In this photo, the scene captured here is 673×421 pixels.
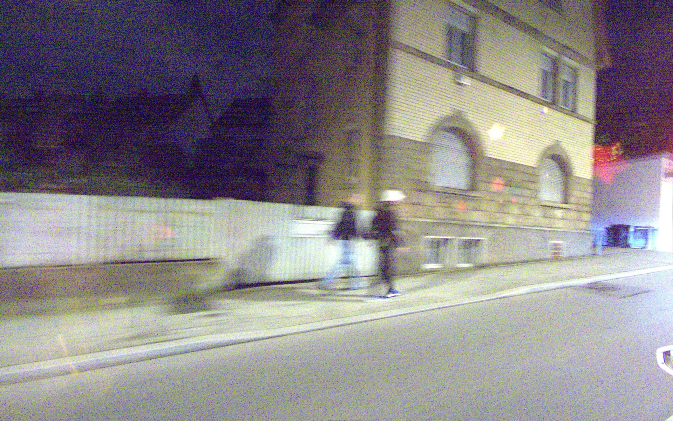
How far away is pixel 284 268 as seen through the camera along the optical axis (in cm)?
663

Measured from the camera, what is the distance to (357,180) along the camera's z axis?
28.4 ft

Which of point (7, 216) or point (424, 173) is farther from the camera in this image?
point (424, 173)

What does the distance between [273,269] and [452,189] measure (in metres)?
5.02

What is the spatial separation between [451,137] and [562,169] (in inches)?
213

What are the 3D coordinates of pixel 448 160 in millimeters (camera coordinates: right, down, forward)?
(2892, -1327, 9116)

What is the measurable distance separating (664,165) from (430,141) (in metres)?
15.2

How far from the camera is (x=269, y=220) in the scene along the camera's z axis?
6.42 metres

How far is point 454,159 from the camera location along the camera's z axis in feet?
30.0

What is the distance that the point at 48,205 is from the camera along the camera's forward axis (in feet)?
15.5

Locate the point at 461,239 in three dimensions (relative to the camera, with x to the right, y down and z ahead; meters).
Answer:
(3.27, 0.67, 9.26)

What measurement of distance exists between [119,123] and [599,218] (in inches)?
1688

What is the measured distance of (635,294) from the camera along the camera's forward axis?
21.3 ft

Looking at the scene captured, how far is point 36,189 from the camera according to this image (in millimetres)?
5381

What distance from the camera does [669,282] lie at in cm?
763

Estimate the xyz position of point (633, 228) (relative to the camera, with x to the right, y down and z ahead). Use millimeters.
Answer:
(14042, 728, 16450)

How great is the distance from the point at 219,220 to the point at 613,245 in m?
17.4

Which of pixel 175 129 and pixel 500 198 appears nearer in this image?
pixel 500 198

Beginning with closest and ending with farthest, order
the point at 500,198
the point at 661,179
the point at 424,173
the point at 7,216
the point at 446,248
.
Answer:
1. the point at 7,216
2. the point at 424,173
3. the point at 446,248
4. the point at 500,198
5. the point at 661,179

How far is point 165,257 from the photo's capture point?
5715mm

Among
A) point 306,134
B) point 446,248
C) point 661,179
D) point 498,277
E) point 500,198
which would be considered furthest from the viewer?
point 661,179

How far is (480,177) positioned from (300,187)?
225 inches

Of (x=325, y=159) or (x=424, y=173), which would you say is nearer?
(x=424, y=173)
